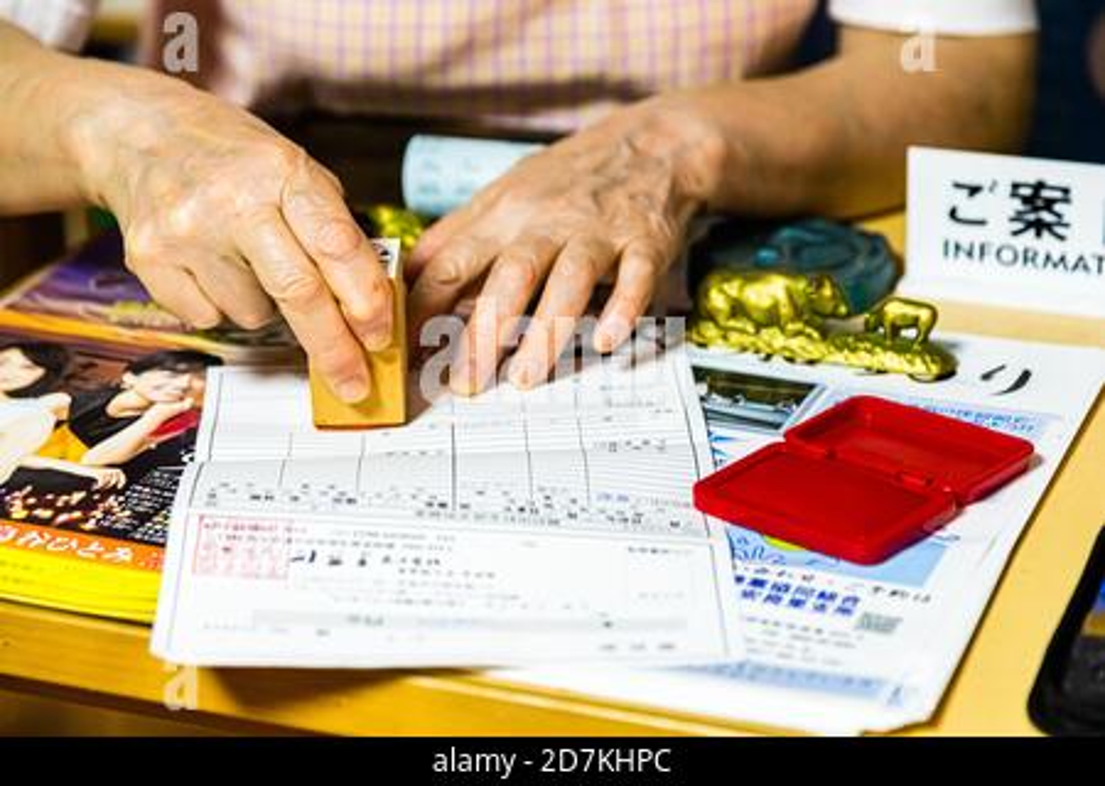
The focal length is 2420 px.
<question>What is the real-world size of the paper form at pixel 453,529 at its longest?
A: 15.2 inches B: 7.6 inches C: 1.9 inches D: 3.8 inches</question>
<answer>B</answer>
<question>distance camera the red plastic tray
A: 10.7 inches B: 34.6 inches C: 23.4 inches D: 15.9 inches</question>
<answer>B</answer>
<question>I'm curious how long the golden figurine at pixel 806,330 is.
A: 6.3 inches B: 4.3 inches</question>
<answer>B</answer>
